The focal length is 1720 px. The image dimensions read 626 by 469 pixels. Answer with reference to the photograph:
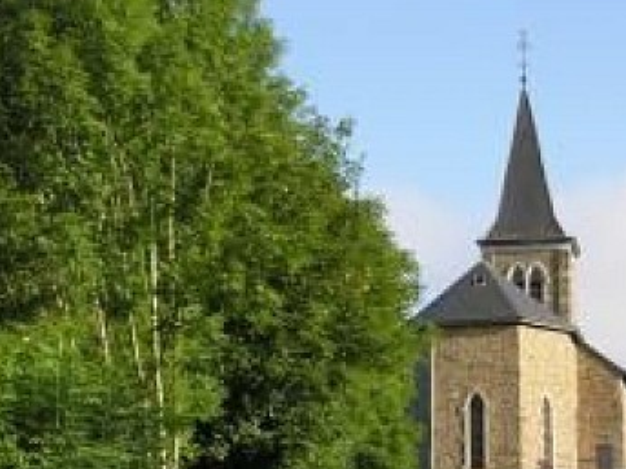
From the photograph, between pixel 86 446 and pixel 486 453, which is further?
pixel 486 453

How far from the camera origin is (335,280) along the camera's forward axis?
29.0 meters

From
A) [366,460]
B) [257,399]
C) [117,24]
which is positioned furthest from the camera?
[366,460]

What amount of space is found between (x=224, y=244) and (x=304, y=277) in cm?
271

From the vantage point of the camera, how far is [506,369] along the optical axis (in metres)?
62.3

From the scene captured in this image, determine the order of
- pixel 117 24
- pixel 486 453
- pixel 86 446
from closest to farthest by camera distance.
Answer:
pixel 86 446, pixel 117 24, pixel 486 453

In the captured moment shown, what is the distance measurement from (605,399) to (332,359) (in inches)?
1651

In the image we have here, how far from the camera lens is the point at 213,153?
2488 centimetres

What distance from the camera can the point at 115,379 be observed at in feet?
58.0

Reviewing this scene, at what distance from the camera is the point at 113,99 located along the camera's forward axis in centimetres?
2353

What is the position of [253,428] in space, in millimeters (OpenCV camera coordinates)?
(-973, 3189, 28264)

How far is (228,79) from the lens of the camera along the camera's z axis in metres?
28.0

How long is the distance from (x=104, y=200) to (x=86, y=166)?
22.0 inches

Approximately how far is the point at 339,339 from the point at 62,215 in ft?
25.1

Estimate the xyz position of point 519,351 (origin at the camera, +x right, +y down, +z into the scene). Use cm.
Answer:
(752, 427, 6244)

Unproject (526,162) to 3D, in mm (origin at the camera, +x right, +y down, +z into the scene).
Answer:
(9595, -3225, 77126)

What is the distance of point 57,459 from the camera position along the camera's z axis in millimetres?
15055

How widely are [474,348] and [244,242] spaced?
3655 cm

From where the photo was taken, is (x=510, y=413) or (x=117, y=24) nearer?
(x=117, y=24)

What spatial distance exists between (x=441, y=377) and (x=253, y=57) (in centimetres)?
3293

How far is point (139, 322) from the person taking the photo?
2334cm

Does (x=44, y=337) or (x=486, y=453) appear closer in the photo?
(x=44, y=337)

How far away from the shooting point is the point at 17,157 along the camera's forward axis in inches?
967
